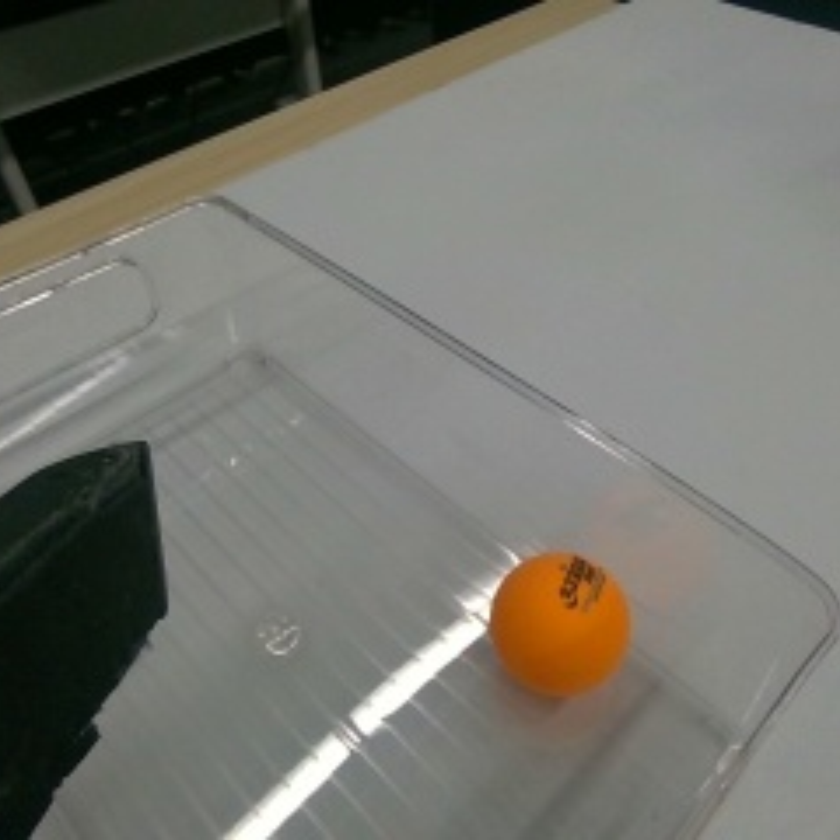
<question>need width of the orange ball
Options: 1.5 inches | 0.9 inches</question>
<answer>1.5 inches</answer>
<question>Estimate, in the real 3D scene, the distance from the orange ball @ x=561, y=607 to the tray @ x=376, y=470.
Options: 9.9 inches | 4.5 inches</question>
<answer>4.5 inches</answer>
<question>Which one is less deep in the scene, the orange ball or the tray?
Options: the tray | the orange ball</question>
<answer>the orange ball</answer>
